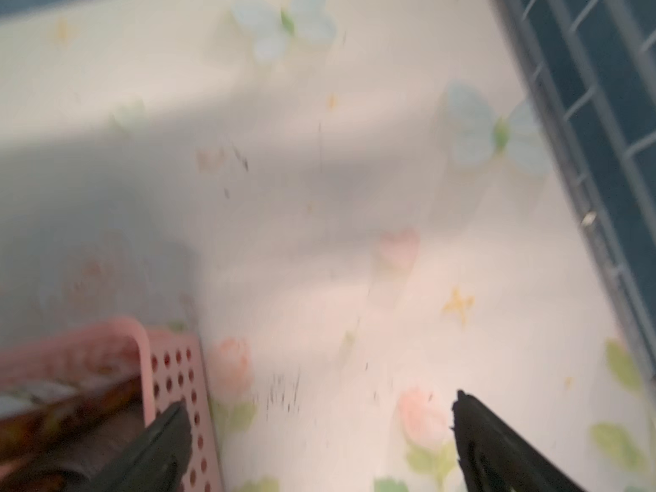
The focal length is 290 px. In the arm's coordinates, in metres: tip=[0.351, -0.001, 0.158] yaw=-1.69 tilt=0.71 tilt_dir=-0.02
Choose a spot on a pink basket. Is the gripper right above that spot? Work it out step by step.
Pink basket: at (172, 369)
Spot straight below the gripper: (330, 357)
Gap right in the image ≈ -0.104 m
Gap up in the image ≈ -0.003 m
Image right, in the arm's axes = (cos(yaw), sin(yaw)) = (cos(-1.69), sin(-1.69)) = (-0.119, -0.993)
Image up, in the arm's axes = (-sin(yaw), cos(yaw)) = (0.993, -0.119)
Move = gap right × image right + gap up × image up = -0.104 × (-0.119, -0.993) + (-0.003) × (0.993, -0.119) = (0.009, 0.104) m
Goal = tip + move = (0.351, -0.001) + (0.009, 0.104) = (0.360, 0.103) m
Length of the move = √(0.009² + 0.104²) = 0.104 m
Lined up (within 0.02 m)? 0.104 ≥ 0.02, so no
